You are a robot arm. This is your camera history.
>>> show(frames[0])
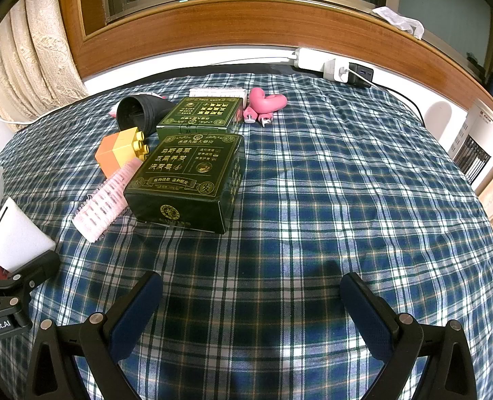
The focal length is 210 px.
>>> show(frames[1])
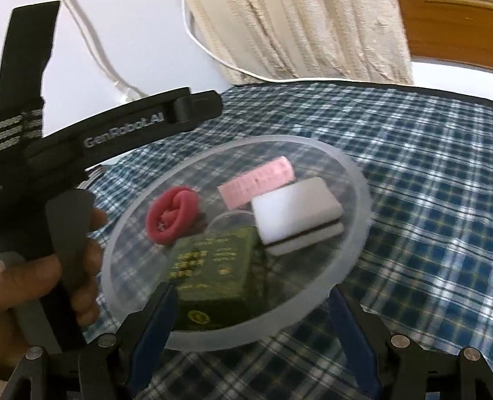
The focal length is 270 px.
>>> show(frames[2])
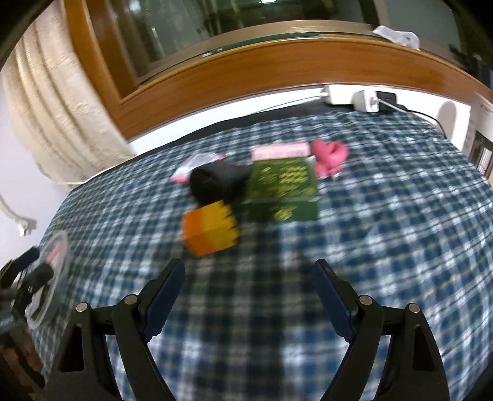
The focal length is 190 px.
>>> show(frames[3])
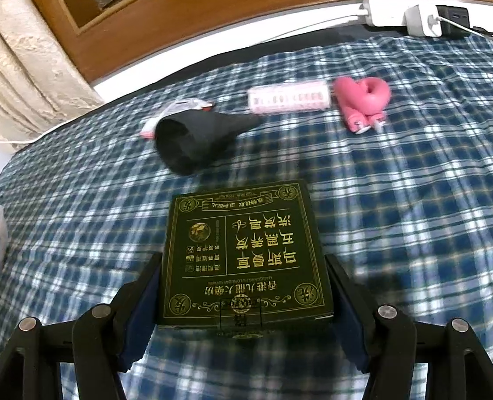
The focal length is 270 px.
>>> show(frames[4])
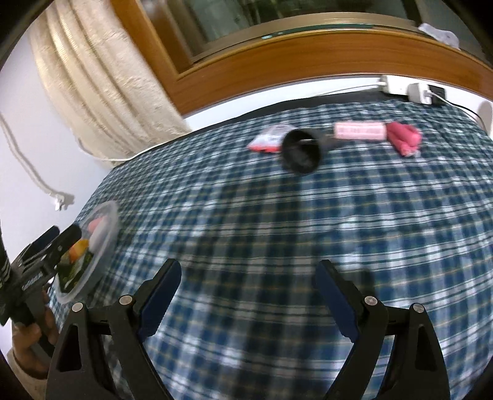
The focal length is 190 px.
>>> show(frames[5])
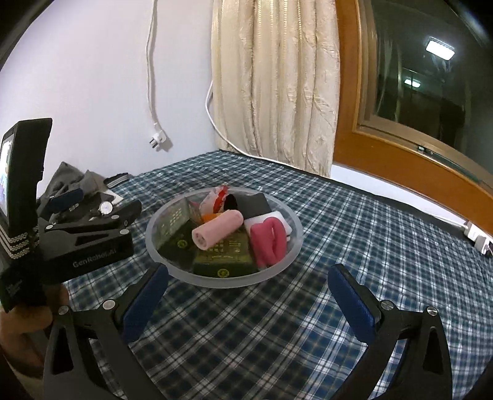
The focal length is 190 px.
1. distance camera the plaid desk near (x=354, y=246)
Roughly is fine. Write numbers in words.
Twenty-eight centimetres
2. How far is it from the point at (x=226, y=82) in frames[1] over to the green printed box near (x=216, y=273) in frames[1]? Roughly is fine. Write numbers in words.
Sixty centimetres
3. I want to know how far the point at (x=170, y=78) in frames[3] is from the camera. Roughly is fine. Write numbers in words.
Forty-one centimetres
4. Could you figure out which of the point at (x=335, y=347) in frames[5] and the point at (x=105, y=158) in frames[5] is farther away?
The point at (x=105, y=158) in frames[5]
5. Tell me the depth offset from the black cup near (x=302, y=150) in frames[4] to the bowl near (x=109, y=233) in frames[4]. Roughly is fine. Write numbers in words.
Three centimetres
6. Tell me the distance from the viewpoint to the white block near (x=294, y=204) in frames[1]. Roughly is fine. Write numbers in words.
Nineteen centimetres
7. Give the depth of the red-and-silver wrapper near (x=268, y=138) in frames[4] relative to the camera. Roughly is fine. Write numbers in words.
Twenty-four centimetres
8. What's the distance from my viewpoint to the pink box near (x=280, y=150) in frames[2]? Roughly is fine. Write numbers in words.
Twenty-two centimetres
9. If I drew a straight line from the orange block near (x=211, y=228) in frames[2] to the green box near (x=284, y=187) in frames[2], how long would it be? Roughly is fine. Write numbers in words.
Seven centimetres
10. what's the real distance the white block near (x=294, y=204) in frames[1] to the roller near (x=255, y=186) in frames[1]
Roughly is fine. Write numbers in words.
Six centimetres
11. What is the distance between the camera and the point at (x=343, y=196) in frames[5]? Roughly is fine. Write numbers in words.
Forty-four centimetres
